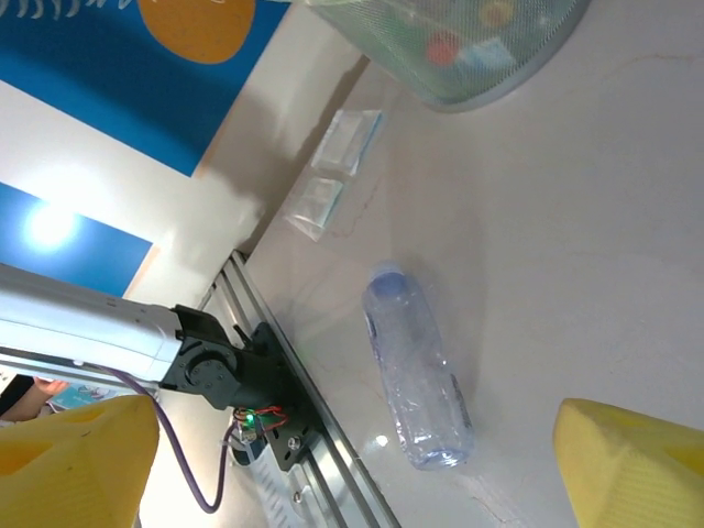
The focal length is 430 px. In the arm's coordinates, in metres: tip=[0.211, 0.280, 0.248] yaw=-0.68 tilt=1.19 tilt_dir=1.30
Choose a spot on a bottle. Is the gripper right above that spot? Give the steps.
Bottle: pixel (426, 402)
Going straight down, the gripper lands at: (653, 489)
Gap right in the picture ≈ -0.118 m
Gap up in the picture ≈ 0.059 m
Picture right, in the arm's axes = (cos(yaw), sin(yaw)) = (cos(-0.68), sin(-0.68)) = (0.778, -0.629)
Picture up, in the arm's axes = (-sin(yaw), cos(yaw)) = (0.629, 0.778)
Move = gap right * picture right + gap up * picture up = -0.118 * (0.778, -0.629) + 0.059 * (0.629, 0.778) = (-0.055, 0.120) m
Target = tip + move = (0.211, 0.280) + (-0.055, 0.120) = (0.156, 0.400) m
Length of the move = sqrt((-0.055)^2 + 0.120^2) = 0.132 m
Lined up (within 0.02 m)? 0.132 >= 0.02, so no
